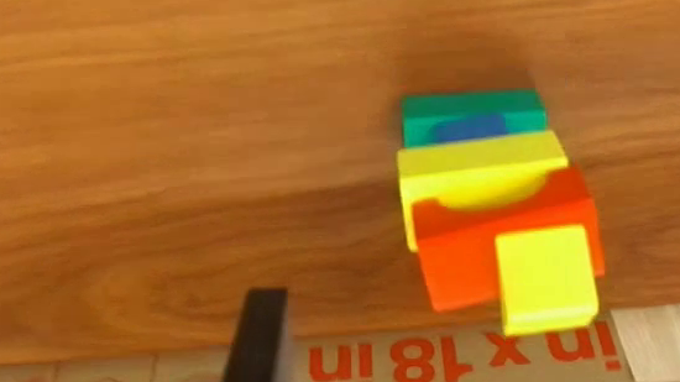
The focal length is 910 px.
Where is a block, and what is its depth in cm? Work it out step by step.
Location: (543, 255)
Opposite edges: (539, 228), (552, 330)
Size in pixels = sqrt((552 - 539)^2 + (330 - 228)^2) = 103 px
Physical size ≈ 3.5 cm
Depth = focal length * physical size / size in pixels = 910 * 3.5 / 103 = 30.9 cm
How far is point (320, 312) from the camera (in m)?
0.456
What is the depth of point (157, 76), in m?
0.399
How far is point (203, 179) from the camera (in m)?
0.422
